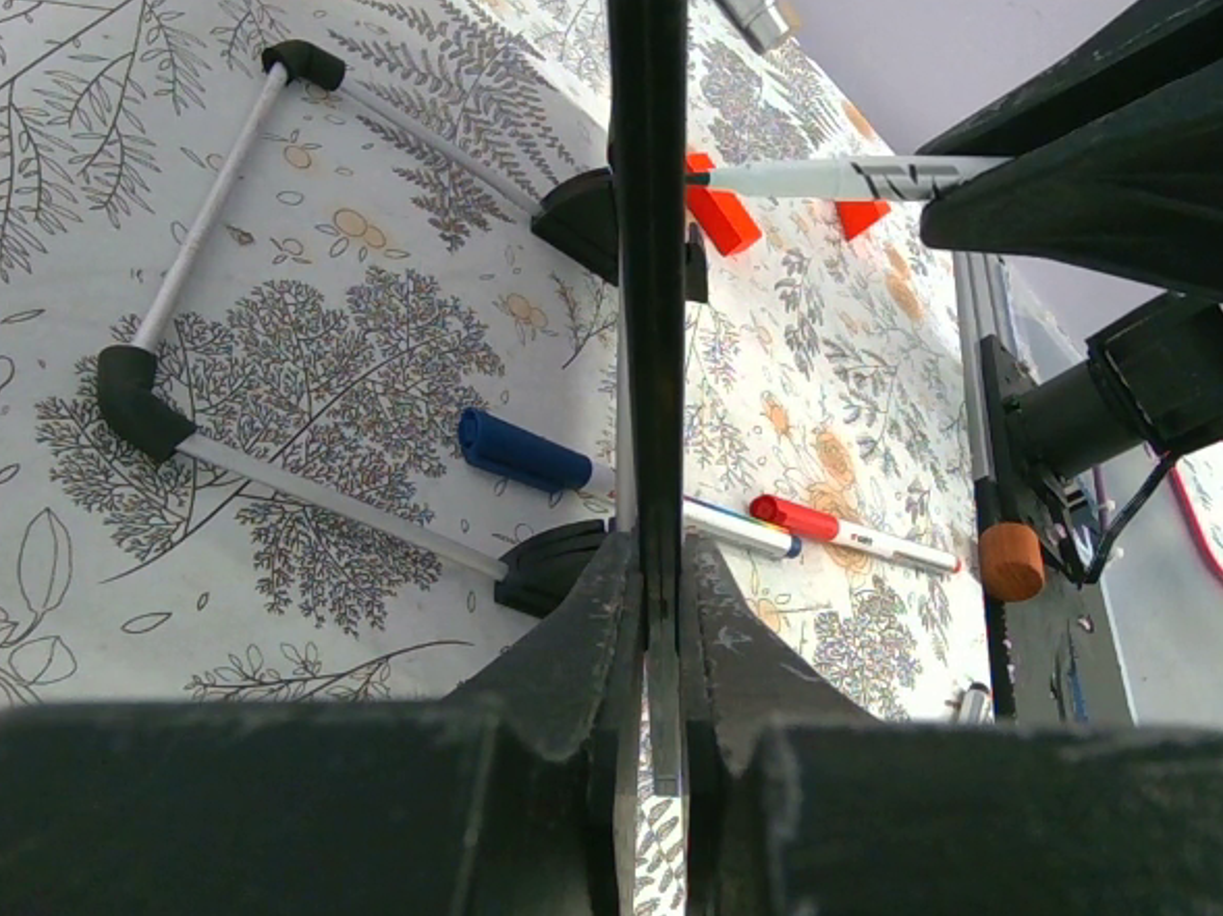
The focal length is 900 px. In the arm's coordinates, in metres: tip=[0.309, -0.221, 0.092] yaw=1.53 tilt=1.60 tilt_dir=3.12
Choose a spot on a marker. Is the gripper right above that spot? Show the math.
Marker: pixel (798, 518)
Spot straight below the gripper: (404, 723)
Error right in the picture ≈ 0.135 m
Error up in the picture ≈ 0.120 m
Picture right, in the arm's axes = (cos(yaw), sin(yaw)) = (cos(1.53), sin(1.53)) = (0.041, 0.999)
Picture up, in the arm's axes = (-sin(yaw), cos(yaw)) = (-0.999, 0.041)
Move = error right · picture right + error up · picture up = 0.135 · (0.041, 0.999) + 0.120 · (-0.999, 0.041) = (-0.114, 0.140) m
New position = tip + move = (0.309, -0.221) + (-0.114, 0.140) = (0.195, -0.081) m
Length of the move = √((-0.114)² + 0.140²) = 0.181 m
Lined up (within 0.02 m)? 0.181 ≥ 0.02, so no
